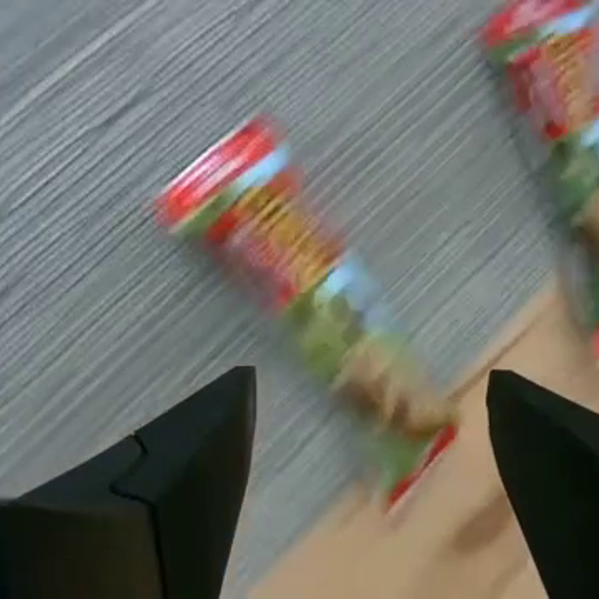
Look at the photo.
- delta to the red-ended shiny wrapped granola bar at (303,308) (gripper frame): Left by 2 cm / up by 0 cm / forward by 5 cm.
